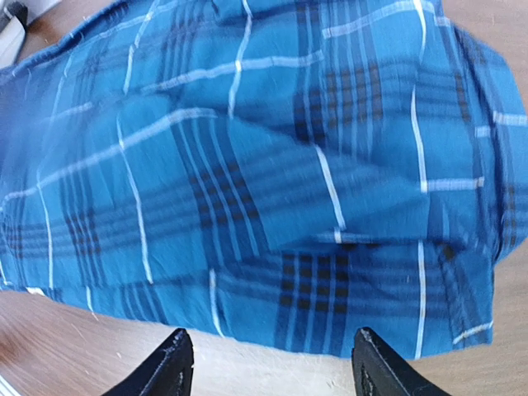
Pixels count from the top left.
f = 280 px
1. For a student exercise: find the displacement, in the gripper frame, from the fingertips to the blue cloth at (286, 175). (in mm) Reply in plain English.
8 mm to the right, 36 mm up and 81 mm forward.
